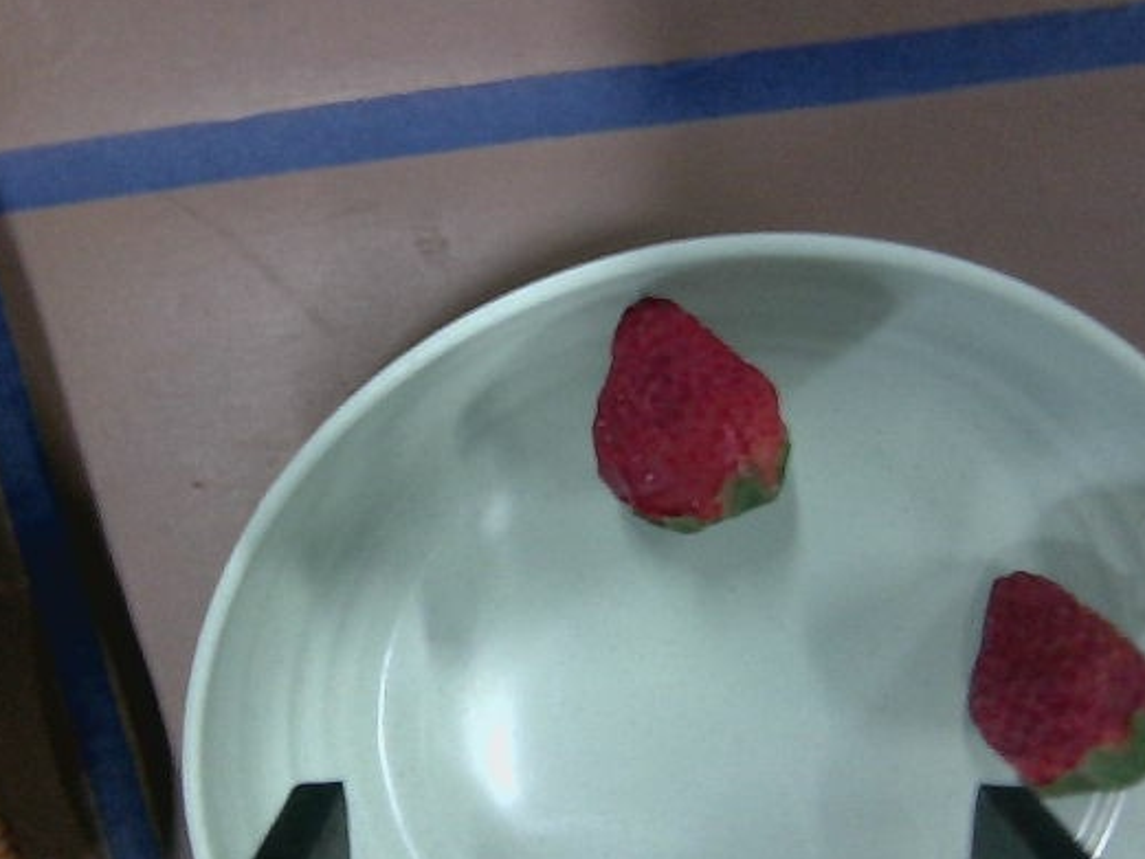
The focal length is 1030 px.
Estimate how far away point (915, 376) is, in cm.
17.5
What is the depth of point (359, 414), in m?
0.160
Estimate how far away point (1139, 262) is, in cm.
18.1
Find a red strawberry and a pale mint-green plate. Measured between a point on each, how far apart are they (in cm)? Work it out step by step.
Red strawberry: at (691, 429), depth ≈ 15.4 cm
Pale mint-green plate: at (658, 765), depth ≈ 20.3 cm
Difference in the image plane ≈ 6.4 cm
Depth difference = 20.3 − 15.4 = 4.9 cm
Distance = √(difference in the image plane² + depth difference²) = √(6.4² + 4.9²) = 8.1 cm
